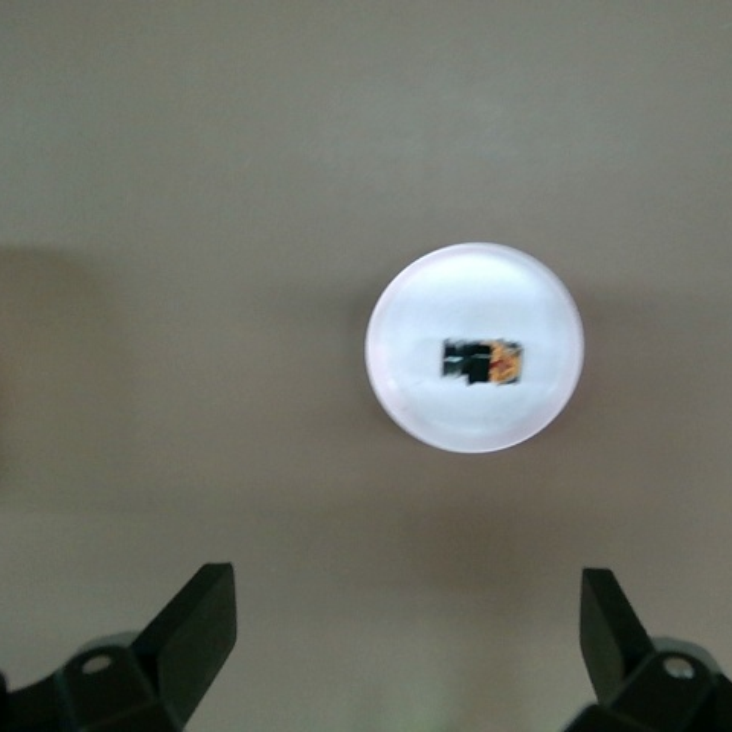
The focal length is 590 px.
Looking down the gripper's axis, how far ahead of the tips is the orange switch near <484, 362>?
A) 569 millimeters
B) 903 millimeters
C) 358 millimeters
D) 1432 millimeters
C)
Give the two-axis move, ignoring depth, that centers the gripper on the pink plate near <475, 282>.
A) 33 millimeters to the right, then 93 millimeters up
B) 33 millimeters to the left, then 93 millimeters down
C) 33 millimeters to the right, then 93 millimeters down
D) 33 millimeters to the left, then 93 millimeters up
A)
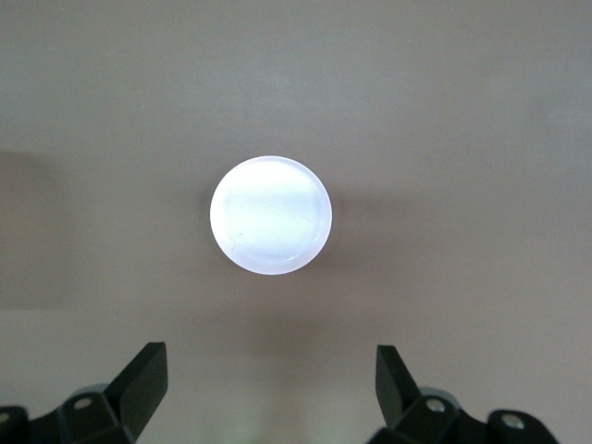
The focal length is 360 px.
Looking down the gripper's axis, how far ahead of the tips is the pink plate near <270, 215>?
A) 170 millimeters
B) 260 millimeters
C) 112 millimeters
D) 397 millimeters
D)
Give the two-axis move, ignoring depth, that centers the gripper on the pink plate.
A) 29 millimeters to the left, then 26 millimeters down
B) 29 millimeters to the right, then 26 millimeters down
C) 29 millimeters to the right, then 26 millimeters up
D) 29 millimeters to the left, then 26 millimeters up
D)
